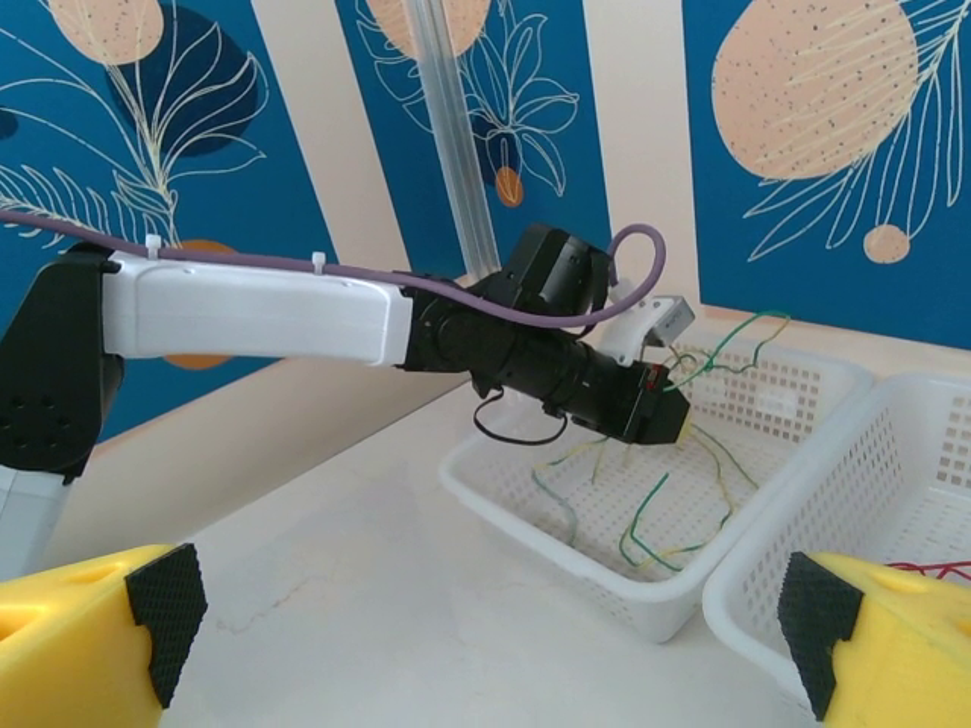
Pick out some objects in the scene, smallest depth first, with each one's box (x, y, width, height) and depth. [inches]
1. white plastic basket: [704, 375, 267, 350], 20.2 in
2. white plastic basket: [440, 344, 432, 299], 24.8 in

